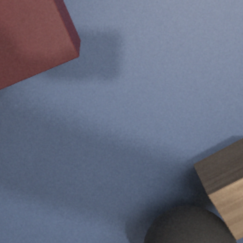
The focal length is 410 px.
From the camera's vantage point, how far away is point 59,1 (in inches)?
9.33

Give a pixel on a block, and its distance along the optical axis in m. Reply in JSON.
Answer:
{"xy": [4, 38], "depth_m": 0.221}

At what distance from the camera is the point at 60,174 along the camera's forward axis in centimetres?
30.8

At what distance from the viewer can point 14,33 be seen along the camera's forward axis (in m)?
0.220

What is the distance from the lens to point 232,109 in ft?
0.974

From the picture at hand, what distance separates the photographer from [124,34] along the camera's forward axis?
271 mm

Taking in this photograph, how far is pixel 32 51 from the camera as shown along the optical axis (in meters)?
0.225

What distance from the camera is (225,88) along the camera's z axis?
29.1 cm
